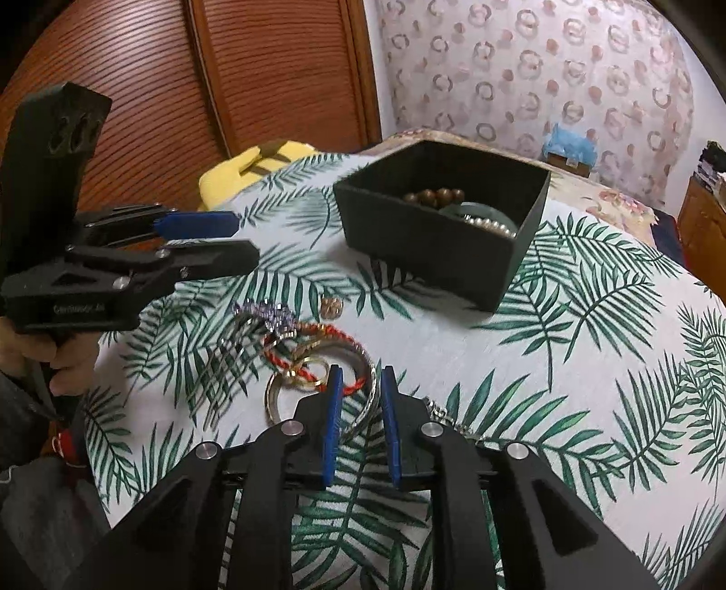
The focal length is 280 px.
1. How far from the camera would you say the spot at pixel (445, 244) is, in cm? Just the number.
15.2
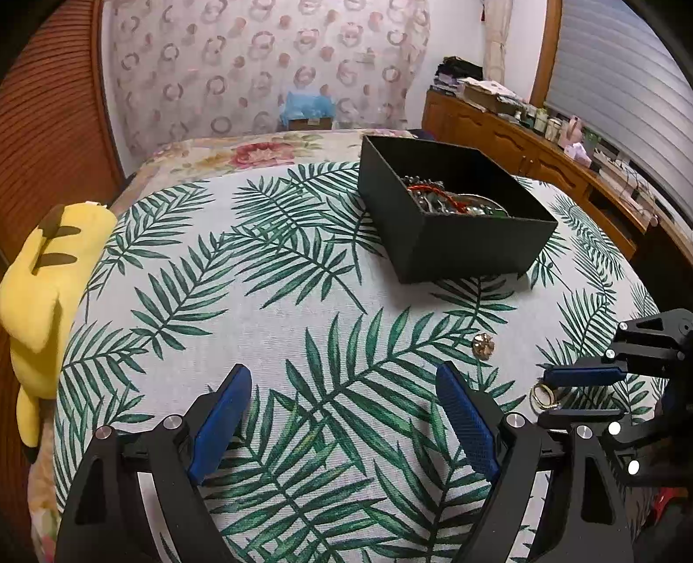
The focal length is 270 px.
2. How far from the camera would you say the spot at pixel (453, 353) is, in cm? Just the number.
14.5
